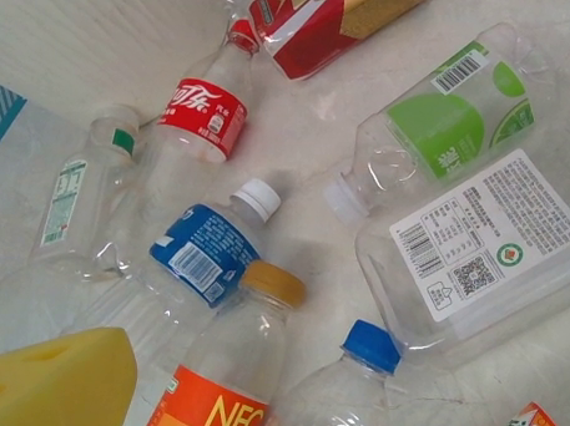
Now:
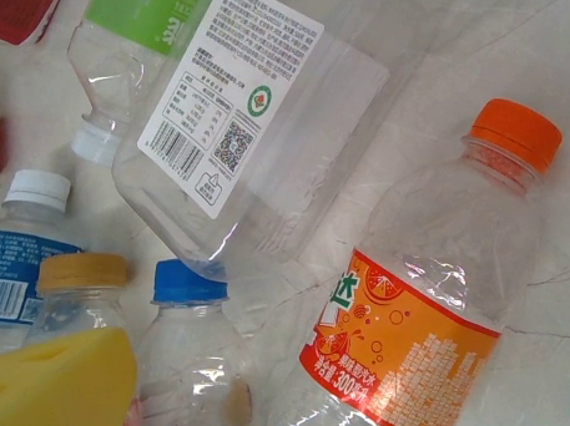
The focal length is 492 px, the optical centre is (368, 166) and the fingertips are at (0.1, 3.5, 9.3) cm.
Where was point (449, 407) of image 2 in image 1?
out of view
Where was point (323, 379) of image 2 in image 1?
out of view
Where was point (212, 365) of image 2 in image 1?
[349, 418]
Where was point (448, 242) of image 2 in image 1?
out of view
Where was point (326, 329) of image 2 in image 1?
out of view
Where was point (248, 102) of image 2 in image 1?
[499, 250]
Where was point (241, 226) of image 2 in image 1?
[449, 335]
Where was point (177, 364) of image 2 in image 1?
[326, 402]
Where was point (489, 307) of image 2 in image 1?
out of view
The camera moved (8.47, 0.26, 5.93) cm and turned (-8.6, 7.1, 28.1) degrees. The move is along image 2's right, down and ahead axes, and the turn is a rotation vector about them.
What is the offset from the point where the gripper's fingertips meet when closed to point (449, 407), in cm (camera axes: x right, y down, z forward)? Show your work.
In image 1: out of view, so can't triangulate
Depth by eye ≈ 15.1 cm
Right of the camera = (x - centre x) × depth / focal length = (449 - 368) × 15.1 / 492 = 2.5 cm
Down from the camera = (y - centre y) × depth / focal length = (407 - 166) × 15.1 / 492 = 7.4 cm
From the fingertips = (right, down, depth) - fingertips = (2.5, 7.4, 15.1) - (0.1, 3.5, 9.3) = (2.4, 3.9, 5.8) cm
Between the fingers? no
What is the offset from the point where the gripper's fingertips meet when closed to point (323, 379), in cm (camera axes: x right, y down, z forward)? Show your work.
In image 1: out of view, so can't triangulate
Depth by eye ≈ 15.1 cm
Right of the camera = (x - centre x) × depth / focal length = (323 - 368) × 15.1 / 492 = -1.4 cm
Down from the camera = (y - centre y) × depth / focal length = (379 - 166) × 15.1 / 492 = 6.5 cm
From the fingertips = (right, down, depth) - fingertips = (-1.4, 6.5, 15.1) - (0.1, 3.5, 9.3) = (-1.5, 3.0, 5.8) cm
Between the fingers? no
